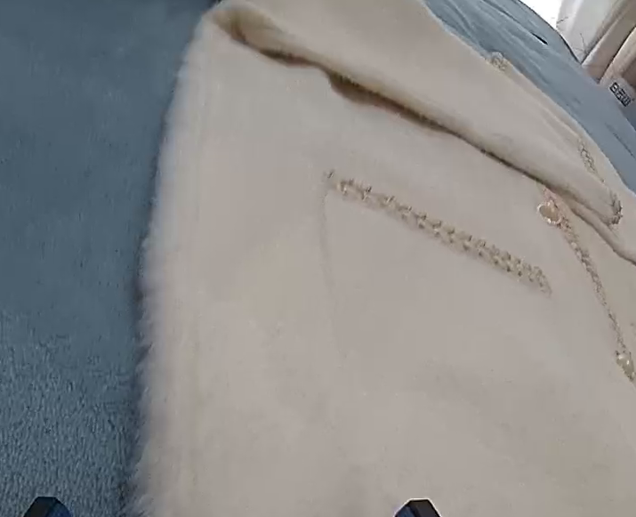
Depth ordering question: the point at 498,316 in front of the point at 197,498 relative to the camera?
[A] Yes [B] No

B

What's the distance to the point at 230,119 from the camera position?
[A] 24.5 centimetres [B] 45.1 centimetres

A

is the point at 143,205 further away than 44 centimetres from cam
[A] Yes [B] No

B

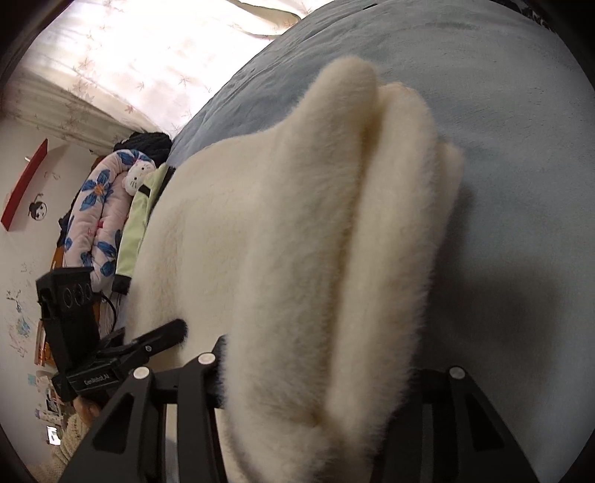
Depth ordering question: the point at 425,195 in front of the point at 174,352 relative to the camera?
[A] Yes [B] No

A

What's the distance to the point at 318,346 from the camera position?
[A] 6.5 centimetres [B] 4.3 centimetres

A

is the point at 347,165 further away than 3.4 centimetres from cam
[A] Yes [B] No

A

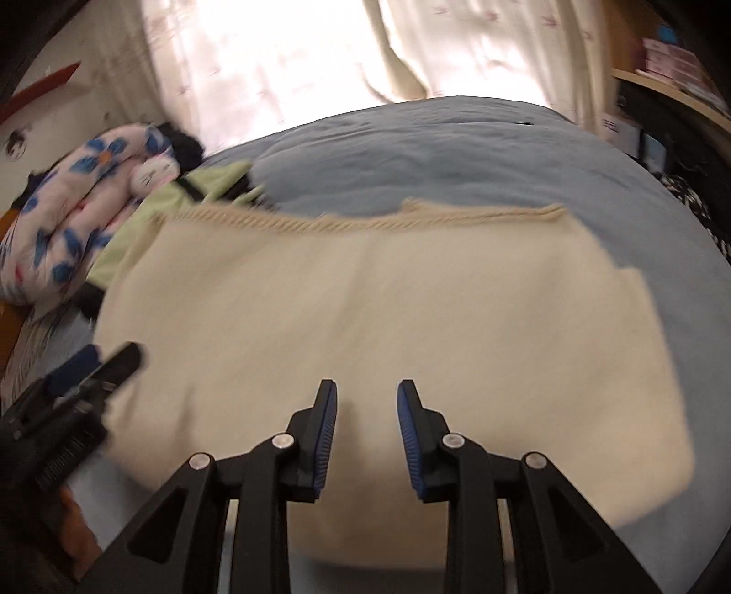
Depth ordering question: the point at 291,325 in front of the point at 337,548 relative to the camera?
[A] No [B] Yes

A

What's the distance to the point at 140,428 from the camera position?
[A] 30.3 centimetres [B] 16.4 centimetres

B

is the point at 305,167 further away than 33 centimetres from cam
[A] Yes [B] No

A

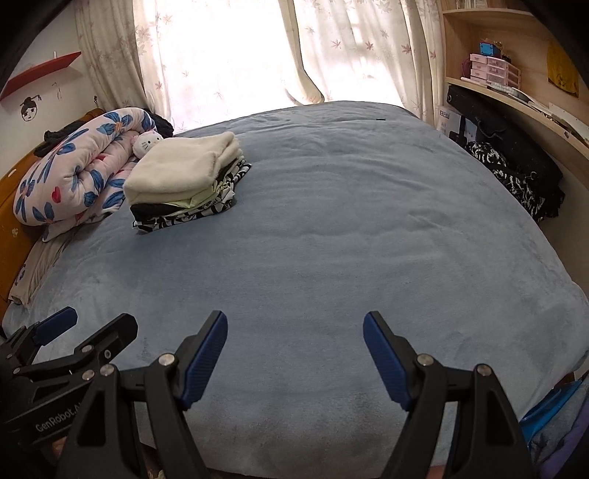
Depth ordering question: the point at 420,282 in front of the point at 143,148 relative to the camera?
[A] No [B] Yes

B

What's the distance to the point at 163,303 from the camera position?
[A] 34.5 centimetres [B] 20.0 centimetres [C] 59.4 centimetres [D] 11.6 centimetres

A

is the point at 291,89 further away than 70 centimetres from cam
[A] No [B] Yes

B

